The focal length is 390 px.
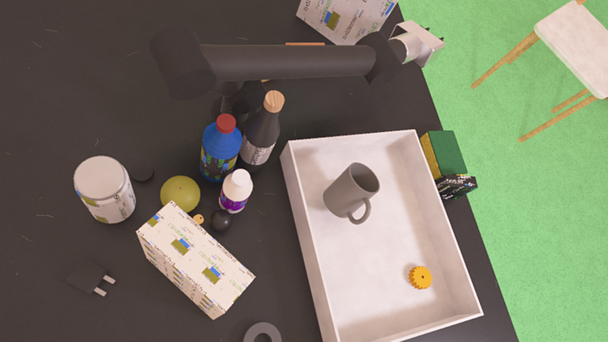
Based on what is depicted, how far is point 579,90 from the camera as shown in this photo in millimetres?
2383

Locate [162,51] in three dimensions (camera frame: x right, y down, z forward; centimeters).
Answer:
(-20.1, -17.0, 54.8)

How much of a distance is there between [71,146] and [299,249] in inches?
18.36

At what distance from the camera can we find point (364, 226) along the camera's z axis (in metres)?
0.815

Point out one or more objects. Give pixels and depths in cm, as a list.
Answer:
- bottle (220, 148): 64.4 cm
- box (455, 186): 82.9 cm

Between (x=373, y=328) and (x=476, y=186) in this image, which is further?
(x=476, y=186)

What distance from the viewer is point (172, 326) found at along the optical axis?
2.115ft

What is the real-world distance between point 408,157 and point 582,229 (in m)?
1.600

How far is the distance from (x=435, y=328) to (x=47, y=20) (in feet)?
3.201

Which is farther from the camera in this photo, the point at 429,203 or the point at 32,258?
the point at 429,203

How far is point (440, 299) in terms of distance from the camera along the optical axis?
2.622 ft

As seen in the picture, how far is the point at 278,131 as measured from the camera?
676 mm

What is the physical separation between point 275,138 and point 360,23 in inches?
16.35

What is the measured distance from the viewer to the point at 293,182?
75.9 cm

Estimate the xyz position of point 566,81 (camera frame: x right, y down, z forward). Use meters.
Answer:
(1.625, -0.555, 2.385)

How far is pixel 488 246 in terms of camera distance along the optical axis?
1738mm

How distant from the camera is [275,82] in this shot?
897 mm

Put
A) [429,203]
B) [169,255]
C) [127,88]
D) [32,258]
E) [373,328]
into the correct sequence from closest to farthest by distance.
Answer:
[169,255] → [32,258] → [373,328] → [127,88] → [429,203]
